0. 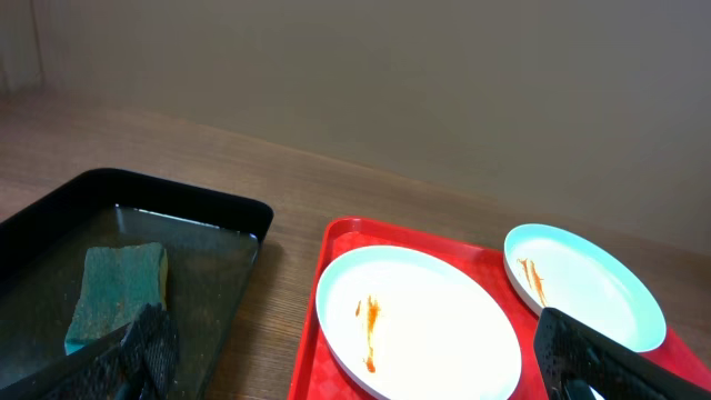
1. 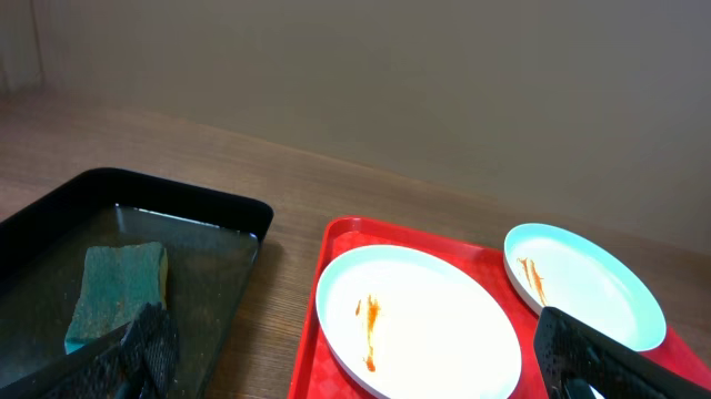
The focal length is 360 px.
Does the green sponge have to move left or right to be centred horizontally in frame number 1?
Right

